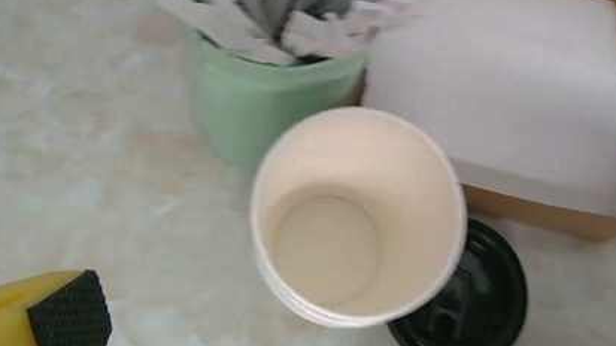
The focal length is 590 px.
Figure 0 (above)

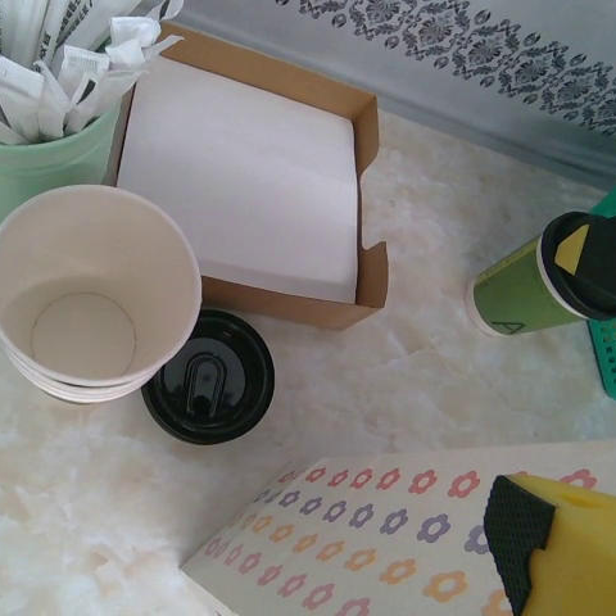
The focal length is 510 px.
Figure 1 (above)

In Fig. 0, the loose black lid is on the right.
